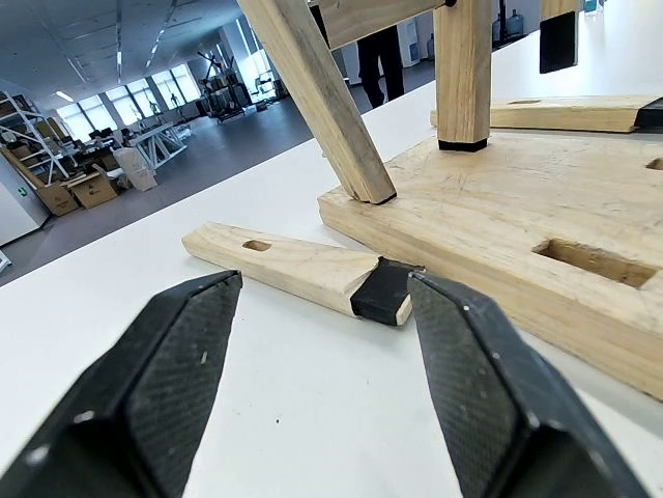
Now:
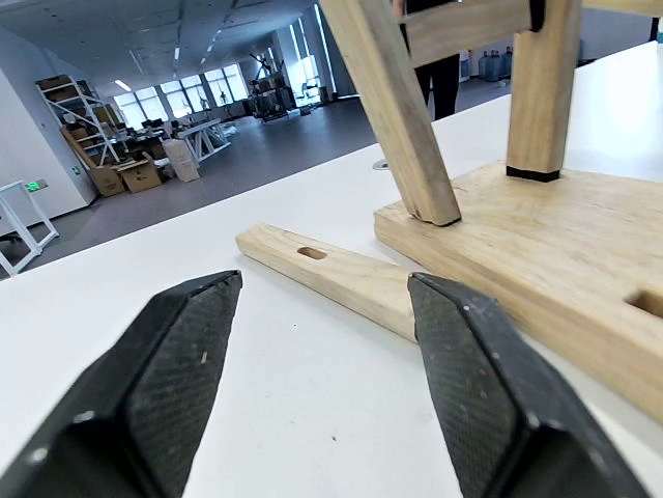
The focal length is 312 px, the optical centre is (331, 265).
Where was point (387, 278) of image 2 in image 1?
[327, 260]
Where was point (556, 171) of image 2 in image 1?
[483, 140]
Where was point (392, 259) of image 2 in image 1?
[336, 242]
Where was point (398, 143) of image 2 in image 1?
[325, 126]
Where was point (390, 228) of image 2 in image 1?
[332, 212]
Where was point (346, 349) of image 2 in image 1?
[293, 332]
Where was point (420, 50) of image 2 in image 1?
[336, 31]
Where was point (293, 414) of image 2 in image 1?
[240, 402]
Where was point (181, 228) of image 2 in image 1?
[130, 236]
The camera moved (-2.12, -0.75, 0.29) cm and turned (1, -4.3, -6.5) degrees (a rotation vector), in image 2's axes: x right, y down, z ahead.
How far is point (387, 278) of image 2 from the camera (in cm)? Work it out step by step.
In image 1: (327, 260)
Lens distortion: small
Corrected for the turn = (327, 260) rotated by (-1, 4.3, 6.5) degrees = (351, 266)
Shift in x = 351 − 387 = -36 px
Pixels from centre = 351 − 331 = 20 px
Depth = (focal length × move right − pixels from centre × move ahead) ÷ shift = (312 × (-2.12) − 20 × 0.29) ÷ (-36) = (-661.44 − 5.8) ÷ (-36) = -667.24 ÷ (-36) = 18.5 cm
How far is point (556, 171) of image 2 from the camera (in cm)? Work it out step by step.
In image 1: (483, 140)
Lens distortion: small
Corrected for the turn = (483, 140) rotated by (-1, 4.3, 6.5) degrees = (526, 161)
Shift in x = 526 − 556 = -30 px
Pixels from centre = 526 − 331 = 195 px
Depth = (focal length × move right − pixels from centre × move ahead) ÷ shift = (312 × (-2.12) − 195 × 0.29) ÷ (-30) = (-661.44 − 56.55) ÷ (-30) = -717.99 ÷ (-30) = 23.9 cm
